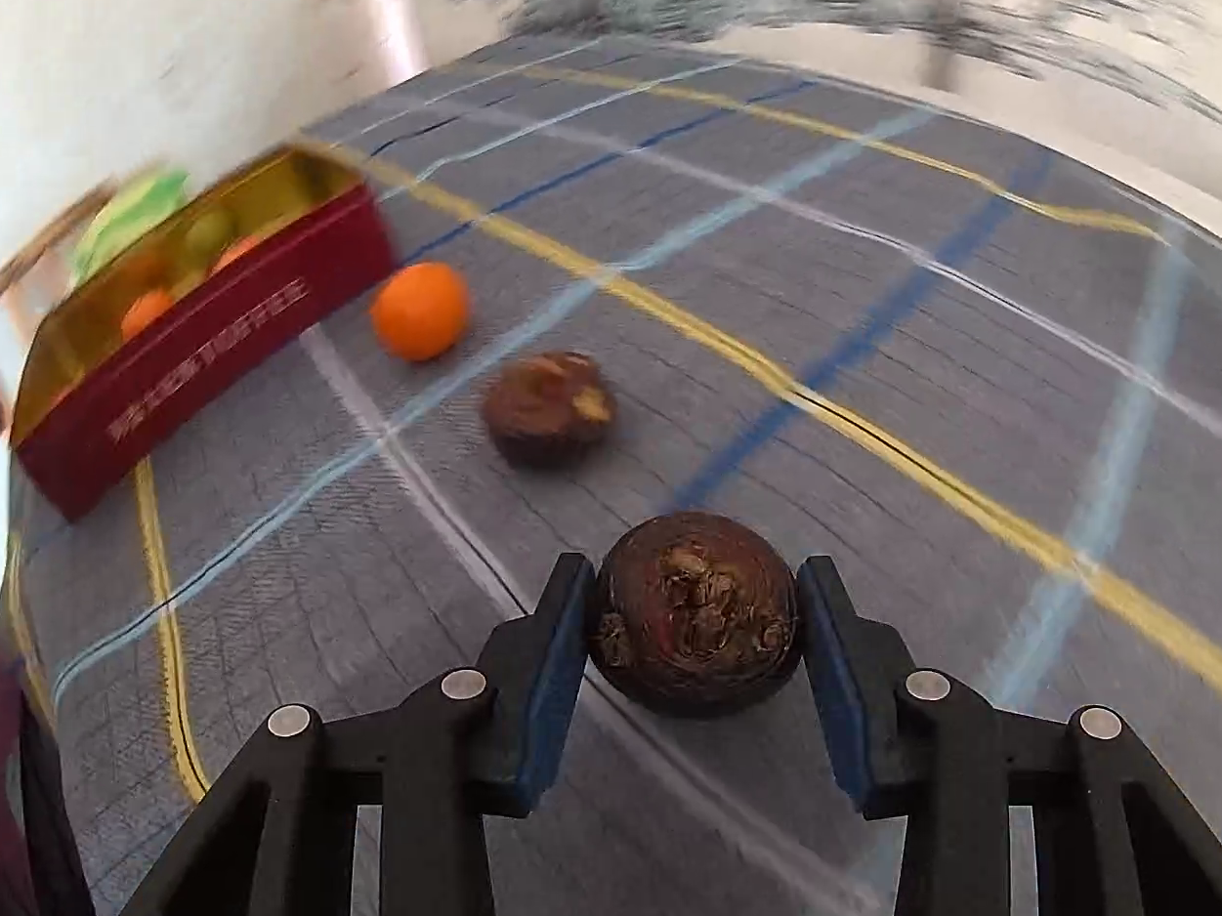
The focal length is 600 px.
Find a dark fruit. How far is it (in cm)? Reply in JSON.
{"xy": [695, 631], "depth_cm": 10.2}
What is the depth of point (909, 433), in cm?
18.5
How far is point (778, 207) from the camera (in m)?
0.29
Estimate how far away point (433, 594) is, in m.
0.15
